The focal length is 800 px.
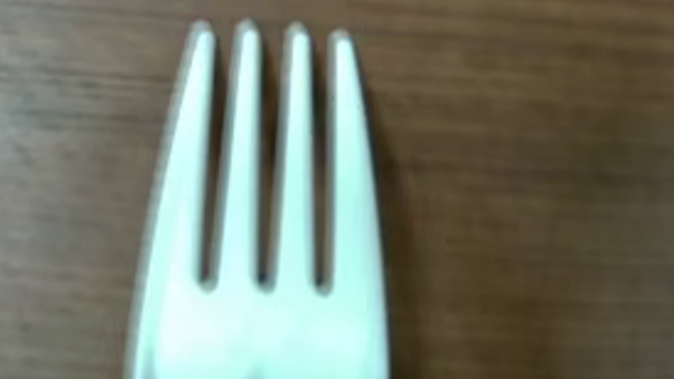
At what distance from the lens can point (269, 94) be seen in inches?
4.06

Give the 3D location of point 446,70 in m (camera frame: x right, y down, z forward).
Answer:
(0.015, -0.016, 0.106)

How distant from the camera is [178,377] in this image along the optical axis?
9.7cm

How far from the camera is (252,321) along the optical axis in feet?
0.321

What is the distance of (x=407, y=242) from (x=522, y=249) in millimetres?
16

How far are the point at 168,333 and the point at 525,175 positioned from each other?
50 mm

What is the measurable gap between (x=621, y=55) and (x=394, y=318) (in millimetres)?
47

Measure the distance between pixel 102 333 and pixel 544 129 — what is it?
64mm

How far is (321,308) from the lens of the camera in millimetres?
99

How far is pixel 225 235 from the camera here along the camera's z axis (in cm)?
9.8

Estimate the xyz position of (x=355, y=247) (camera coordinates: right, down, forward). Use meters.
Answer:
(0.002, 0.007, 0.100)

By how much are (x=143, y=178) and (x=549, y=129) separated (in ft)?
0.176

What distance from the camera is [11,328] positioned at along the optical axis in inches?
3.99

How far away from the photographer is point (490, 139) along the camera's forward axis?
0.106 meters

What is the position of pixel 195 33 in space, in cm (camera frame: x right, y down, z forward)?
(-1.8, -2.0, 10.3)

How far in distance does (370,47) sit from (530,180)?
0.091 ft

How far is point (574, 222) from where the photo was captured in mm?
107

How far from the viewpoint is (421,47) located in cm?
10.5
